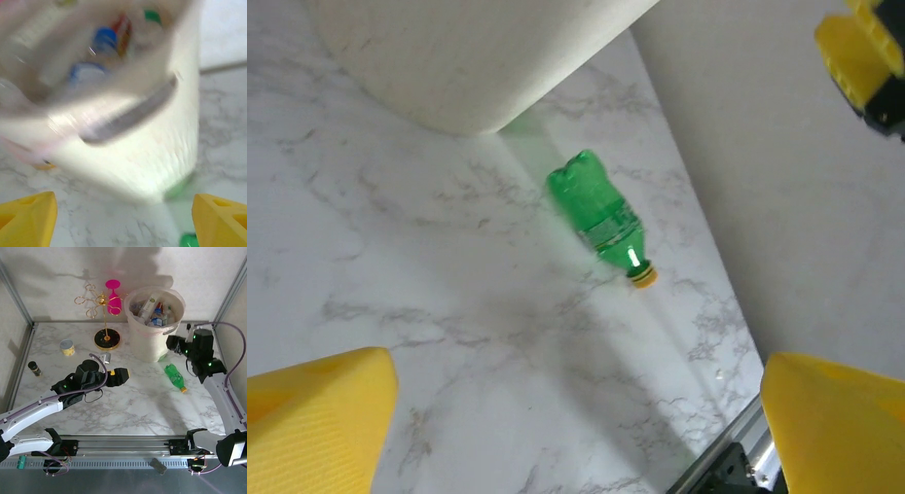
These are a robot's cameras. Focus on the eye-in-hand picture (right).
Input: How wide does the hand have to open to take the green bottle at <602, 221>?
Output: About 6.2 centimetres, judging by the image.
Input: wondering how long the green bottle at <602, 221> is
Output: Around 15.8 centimetres, longest side.
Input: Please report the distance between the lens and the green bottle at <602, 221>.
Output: Maybe 40.9 centimetres.
